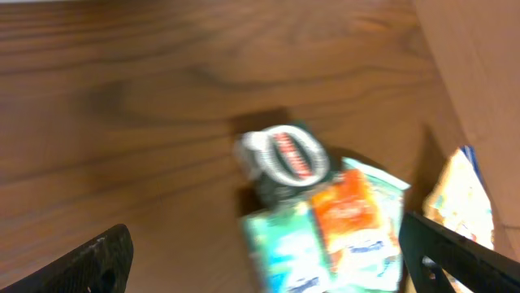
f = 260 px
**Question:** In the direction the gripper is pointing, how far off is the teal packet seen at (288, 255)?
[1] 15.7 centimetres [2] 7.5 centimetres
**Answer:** [2] 7.5 centimetres

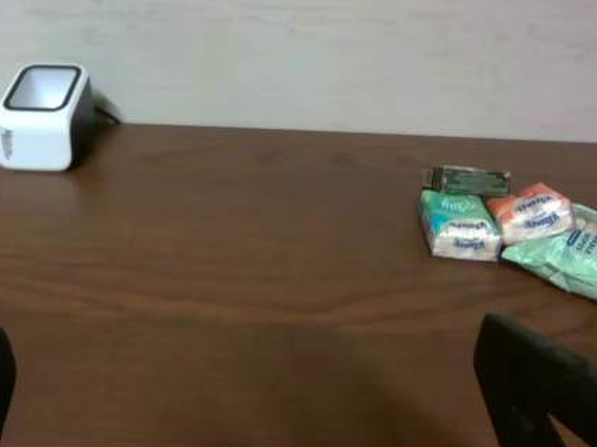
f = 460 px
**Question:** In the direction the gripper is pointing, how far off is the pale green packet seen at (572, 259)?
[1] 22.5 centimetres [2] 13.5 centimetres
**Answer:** [1] 22.5 centimetres

